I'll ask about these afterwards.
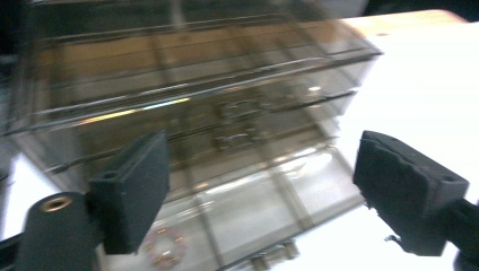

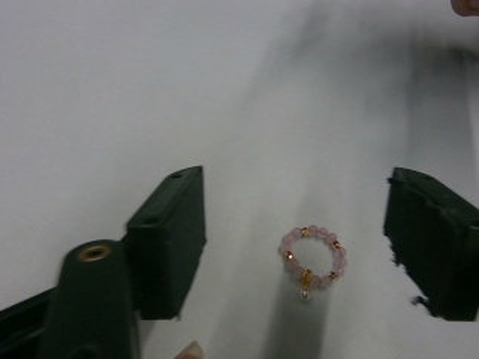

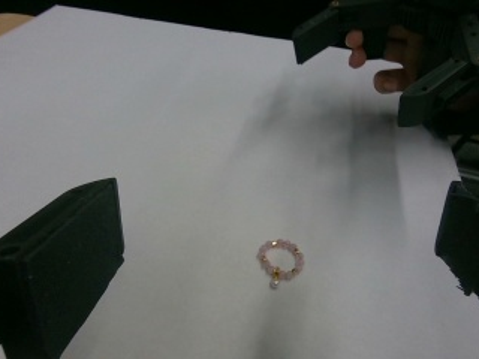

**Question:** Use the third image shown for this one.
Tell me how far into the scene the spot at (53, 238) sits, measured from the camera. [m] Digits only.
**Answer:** 0.063

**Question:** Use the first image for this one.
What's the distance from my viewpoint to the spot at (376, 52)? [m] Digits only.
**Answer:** 0.183

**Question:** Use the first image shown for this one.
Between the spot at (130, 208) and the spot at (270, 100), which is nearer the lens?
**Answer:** spot at (130, 208)

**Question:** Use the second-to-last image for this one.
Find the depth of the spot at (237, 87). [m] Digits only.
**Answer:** 0.194

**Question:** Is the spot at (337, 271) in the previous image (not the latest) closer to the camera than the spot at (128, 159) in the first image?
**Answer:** no

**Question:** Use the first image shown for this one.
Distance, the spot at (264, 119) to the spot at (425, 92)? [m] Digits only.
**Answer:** 0.275

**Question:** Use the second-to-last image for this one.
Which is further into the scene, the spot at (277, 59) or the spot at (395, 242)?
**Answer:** spot at (277, 59)

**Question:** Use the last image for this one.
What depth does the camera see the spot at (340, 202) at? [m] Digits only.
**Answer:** 0.237

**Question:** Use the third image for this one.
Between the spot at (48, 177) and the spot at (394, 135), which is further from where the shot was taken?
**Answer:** spot at (394, 135)

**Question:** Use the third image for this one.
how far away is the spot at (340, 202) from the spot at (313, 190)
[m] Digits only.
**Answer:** 0.022

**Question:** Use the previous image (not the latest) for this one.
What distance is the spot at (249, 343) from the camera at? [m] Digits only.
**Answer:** 0.119

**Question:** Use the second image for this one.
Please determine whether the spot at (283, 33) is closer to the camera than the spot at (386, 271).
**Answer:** no

